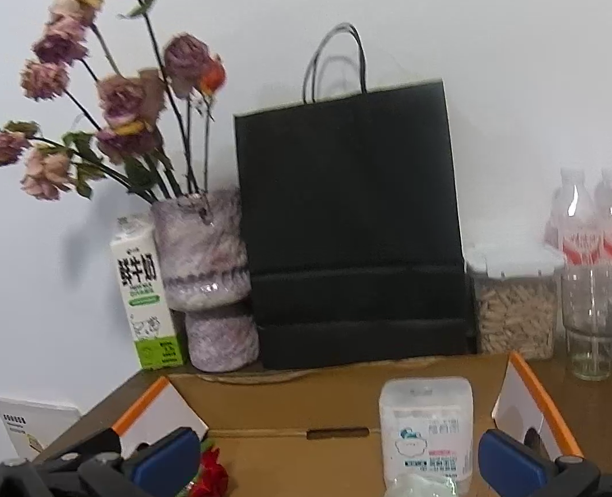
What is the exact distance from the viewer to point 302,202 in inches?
19.71

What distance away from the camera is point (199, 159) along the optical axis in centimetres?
59.1

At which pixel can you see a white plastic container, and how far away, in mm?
[427, 427], 254 mm

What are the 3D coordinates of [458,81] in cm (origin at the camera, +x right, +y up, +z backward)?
(19.5, 23.0, -51.7)

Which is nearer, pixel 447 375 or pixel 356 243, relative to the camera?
pixel 447 375

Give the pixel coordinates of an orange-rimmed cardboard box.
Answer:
(542, 398)

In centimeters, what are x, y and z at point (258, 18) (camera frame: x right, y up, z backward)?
(-7.5, 34.8, -57.3)

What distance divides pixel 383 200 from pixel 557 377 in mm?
278

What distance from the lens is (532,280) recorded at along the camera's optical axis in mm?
431

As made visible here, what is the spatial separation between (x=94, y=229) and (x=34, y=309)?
0.970ft

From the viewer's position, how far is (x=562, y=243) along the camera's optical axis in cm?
46.3

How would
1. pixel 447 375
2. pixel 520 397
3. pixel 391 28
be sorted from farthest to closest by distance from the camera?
1. pixel 391 28
2. pixel 447 375
3. pixel 520 397

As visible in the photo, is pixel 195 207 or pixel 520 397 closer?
pixel 520 397

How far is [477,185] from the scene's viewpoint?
1.761ft

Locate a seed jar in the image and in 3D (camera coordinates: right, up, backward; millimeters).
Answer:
(516, 306), at (238, -60, -442)

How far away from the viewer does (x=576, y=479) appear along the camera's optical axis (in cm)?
6.5

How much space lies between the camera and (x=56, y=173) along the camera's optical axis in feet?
1.554

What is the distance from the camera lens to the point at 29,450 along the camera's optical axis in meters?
0.974

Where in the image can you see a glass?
(593, 318)

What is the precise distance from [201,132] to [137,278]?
0.230 m

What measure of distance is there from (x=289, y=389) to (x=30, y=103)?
0.808 metres
